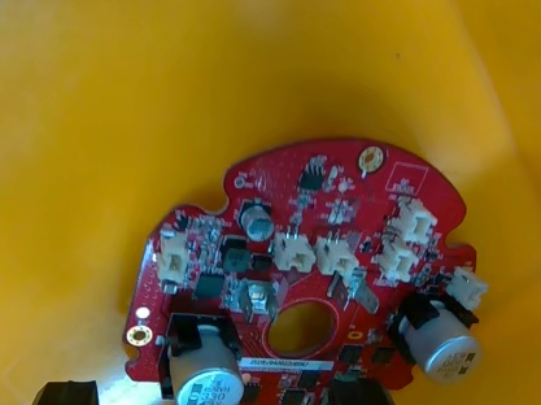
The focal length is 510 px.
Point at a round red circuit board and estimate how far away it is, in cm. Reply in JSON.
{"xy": [308, 283], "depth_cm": 12.7}
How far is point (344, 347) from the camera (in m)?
0.14
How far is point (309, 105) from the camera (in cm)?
12.7
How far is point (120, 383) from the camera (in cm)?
13.3
